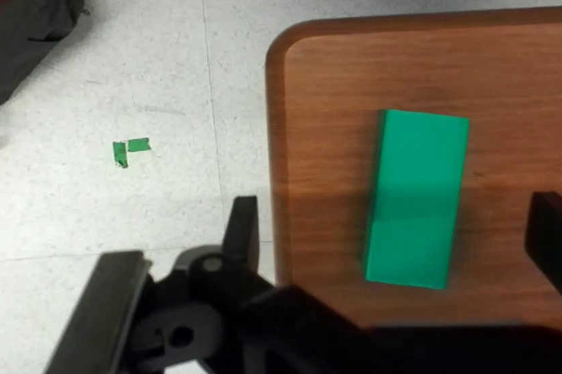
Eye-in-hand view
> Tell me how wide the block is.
29 millimeters
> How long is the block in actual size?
60 millimeters
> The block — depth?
167 millimeters
